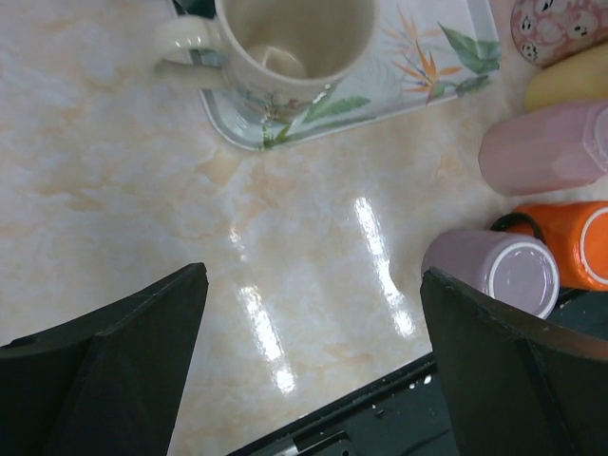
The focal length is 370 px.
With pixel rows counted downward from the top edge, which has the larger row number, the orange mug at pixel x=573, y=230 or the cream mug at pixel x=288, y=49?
The orange mug.

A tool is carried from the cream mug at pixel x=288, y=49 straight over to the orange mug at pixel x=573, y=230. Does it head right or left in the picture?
Right.

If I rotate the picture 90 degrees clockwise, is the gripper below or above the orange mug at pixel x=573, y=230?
Above.

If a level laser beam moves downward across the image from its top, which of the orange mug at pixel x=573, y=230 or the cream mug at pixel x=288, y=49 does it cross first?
The cream mug.

